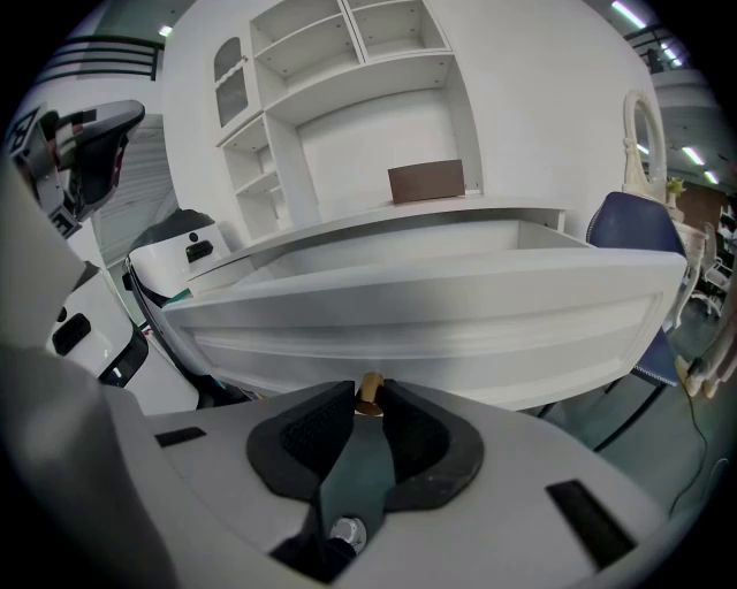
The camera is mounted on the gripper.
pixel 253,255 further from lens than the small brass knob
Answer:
yes
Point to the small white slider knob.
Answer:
no small white slider knob in view
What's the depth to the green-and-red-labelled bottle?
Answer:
not visible
